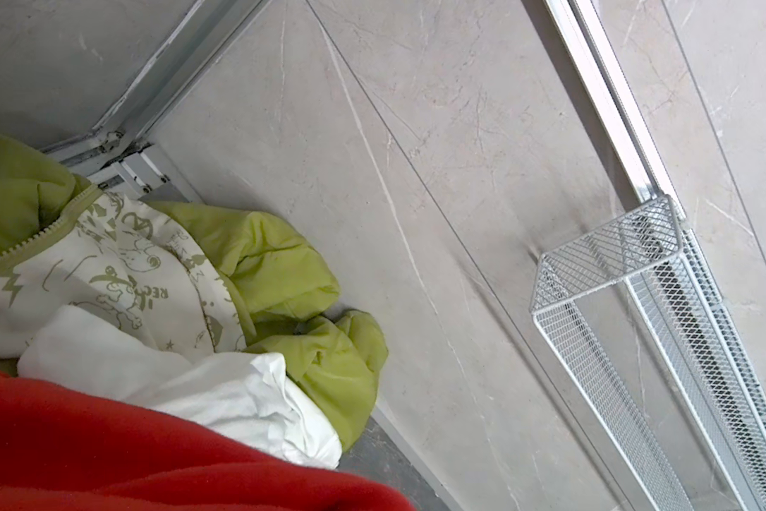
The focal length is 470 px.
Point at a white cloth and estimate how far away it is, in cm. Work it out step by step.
Position in the image: (233, 393)
Edges: (39, 329), (329, 422)
Apparent size = √((329 − 39)² + (422 − 329)²) = 305 px
True size ≈ 21.5 cm
Depth = focal length × true size / apparent size = 470 × 21.5 / 305 = 33.1 cm
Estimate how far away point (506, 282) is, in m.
0.542
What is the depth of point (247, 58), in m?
0.476
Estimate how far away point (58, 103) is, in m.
0.403
